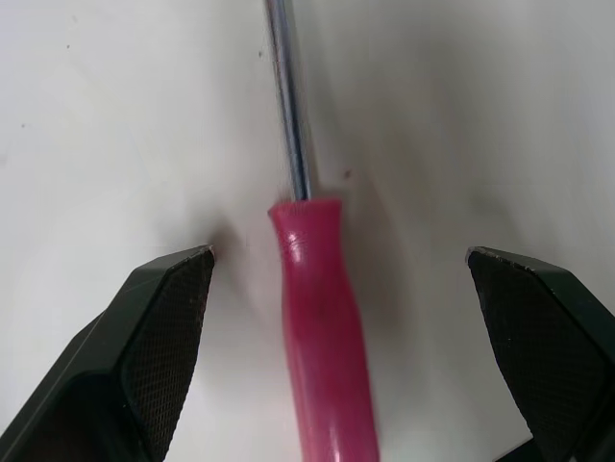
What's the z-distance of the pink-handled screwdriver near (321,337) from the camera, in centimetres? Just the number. 9.5
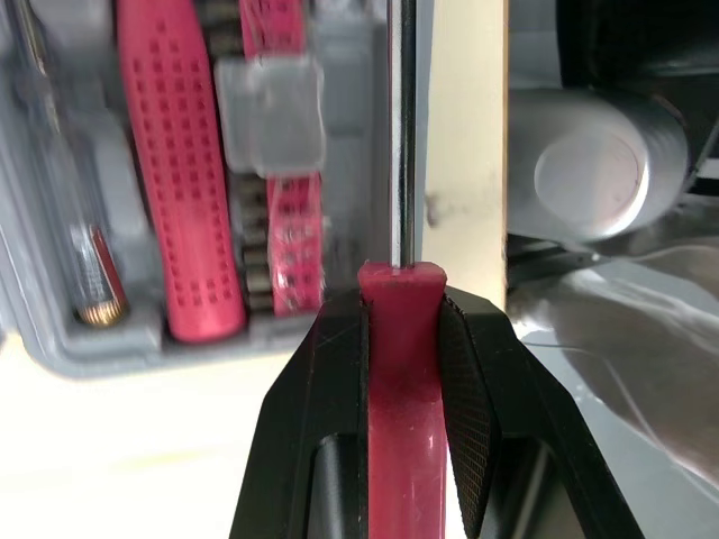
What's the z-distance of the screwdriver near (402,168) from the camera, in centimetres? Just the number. 8.7
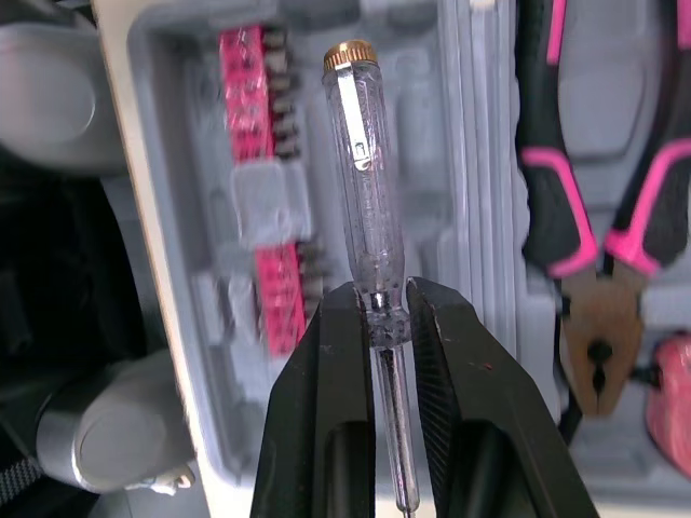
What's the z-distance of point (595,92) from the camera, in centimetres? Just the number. 13.7
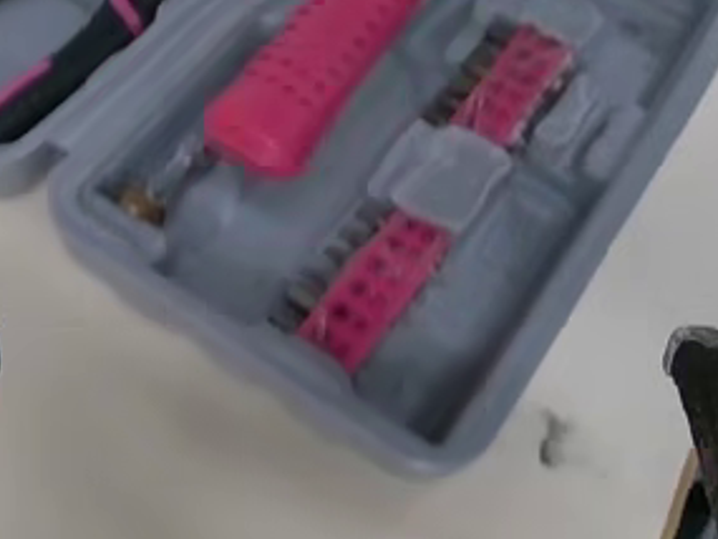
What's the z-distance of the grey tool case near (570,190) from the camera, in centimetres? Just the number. 27.7
